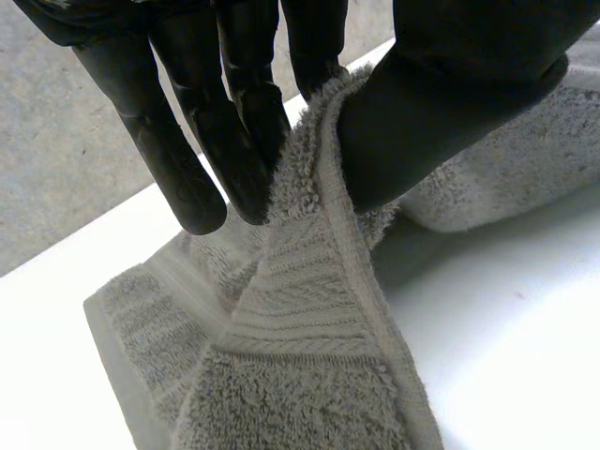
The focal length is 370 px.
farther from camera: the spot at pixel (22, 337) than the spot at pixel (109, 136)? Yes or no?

No

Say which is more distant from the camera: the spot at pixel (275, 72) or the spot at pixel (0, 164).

The spot at pixel (275, 72)

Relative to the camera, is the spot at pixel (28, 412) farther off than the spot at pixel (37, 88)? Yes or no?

No

